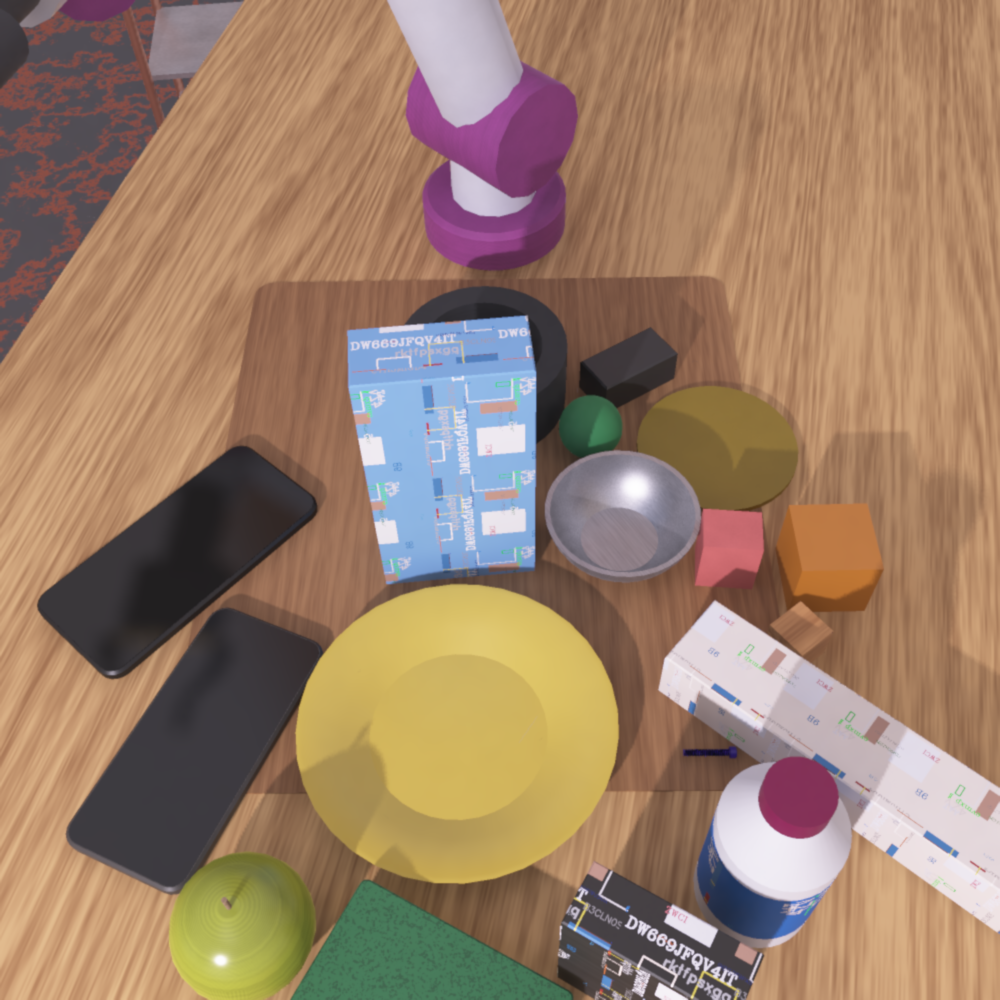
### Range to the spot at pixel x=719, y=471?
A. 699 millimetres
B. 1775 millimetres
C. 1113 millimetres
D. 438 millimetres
A

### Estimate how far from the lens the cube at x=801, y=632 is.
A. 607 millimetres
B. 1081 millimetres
A

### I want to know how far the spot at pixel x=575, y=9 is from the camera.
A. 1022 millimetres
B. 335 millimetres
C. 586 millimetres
A

